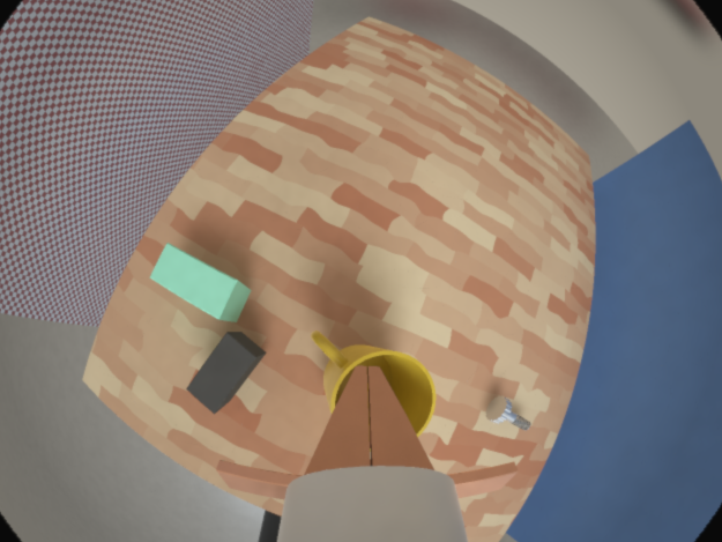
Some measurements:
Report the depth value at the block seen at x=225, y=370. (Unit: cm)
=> ~21.7 centimetres.
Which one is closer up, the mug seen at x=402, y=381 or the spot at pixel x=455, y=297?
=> The mug seen at x=402, y=381.
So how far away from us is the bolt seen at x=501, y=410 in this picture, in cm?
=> ~28.5 centimetres.
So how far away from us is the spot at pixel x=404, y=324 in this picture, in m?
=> ~0.321 metres.
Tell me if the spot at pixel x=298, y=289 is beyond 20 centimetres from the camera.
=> Yes.
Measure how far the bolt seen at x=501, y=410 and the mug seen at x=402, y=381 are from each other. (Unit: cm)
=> ~15.6 centimetres.
